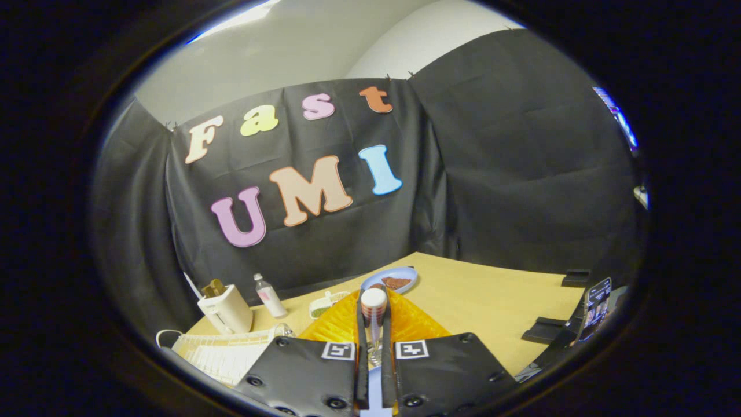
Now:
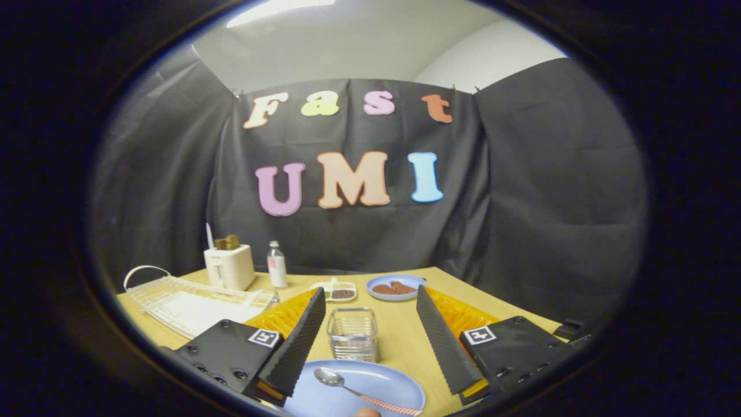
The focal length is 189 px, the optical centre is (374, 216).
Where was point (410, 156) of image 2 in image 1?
[360, 153]
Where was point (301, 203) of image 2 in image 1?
[266, 227]
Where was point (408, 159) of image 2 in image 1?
[359, 156]
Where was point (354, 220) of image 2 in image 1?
[323, 229]
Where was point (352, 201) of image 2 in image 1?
[316, 212]
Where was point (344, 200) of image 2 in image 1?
[308, 213]
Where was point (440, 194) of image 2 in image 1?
[399, 182]
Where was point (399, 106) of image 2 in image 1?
[338, 106]
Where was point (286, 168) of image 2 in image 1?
[240, 196]
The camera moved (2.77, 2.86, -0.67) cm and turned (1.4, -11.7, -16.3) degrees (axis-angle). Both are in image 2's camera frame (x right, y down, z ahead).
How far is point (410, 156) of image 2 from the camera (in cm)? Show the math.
Match in image 1: (360, 153)
Lens distortion: too large to triangulate
Depth by eye: about 104.0 cm
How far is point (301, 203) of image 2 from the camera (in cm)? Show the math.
Match in image 1: (266, 227)
Lens distortion: too large to triangulate
Depth by eye: about 95.0 cm
